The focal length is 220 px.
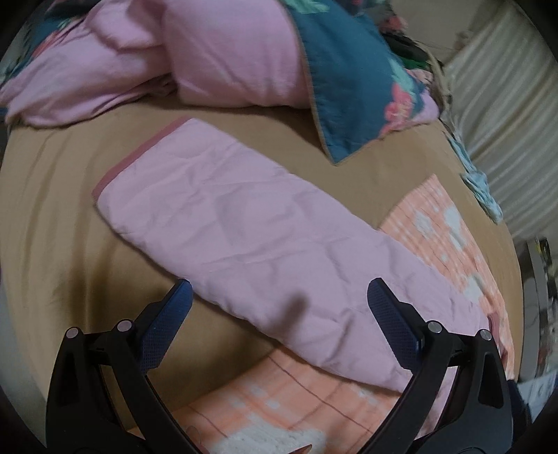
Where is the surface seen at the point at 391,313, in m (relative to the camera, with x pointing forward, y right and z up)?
(0.080, 0.050, -0.040)

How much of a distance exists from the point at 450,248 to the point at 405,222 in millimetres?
158

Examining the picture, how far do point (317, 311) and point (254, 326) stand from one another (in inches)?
2.09

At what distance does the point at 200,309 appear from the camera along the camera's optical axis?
0.519ft

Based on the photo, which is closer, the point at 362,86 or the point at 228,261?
the point at 228,261

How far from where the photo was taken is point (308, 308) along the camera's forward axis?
0.162 meters

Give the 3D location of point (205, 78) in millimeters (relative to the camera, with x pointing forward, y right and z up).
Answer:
(225, -95, 189)

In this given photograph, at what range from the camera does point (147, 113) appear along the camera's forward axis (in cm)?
24.4

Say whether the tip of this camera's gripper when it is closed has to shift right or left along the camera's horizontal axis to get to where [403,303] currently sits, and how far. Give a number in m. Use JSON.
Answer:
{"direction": "right", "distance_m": 0.057}

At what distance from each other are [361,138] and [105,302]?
0.412 m

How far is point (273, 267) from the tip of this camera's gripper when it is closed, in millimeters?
45

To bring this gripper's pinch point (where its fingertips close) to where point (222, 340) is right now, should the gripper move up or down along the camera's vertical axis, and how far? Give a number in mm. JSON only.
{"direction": "down", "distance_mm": 61}

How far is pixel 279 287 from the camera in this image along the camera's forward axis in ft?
0.549

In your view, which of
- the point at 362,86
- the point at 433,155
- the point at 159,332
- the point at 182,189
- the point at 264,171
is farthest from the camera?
the point at 433,155

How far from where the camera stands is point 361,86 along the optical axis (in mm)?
271

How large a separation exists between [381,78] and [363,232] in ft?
0.945

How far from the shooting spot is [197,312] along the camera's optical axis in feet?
0.513

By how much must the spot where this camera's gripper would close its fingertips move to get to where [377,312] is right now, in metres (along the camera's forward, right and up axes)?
(-0.036, 0.051, -0.011)

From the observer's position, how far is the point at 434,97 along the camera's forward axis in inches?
51.32

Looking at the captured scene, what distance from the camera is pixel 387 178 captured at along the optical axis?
0.369 meters

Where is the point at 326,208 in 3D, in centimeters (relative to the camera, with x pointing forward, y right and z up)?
(22.2, 5.1, 1.5)

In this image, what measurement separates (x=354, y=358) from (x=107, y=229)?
25.6 cm

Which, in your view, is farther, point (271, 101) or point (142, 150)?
point (271, 101)

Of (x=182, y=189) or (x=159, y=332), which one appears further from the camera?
(x=182, y=189)

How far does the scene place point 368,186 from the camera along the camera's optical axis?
1.089 ft

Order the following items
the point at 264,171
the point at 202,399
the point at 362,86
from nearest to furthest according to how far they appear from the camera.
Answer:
the point at 202,399 → the point at 264,171 → the point at 362,86

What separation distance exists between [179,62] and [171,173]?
0.162 metres
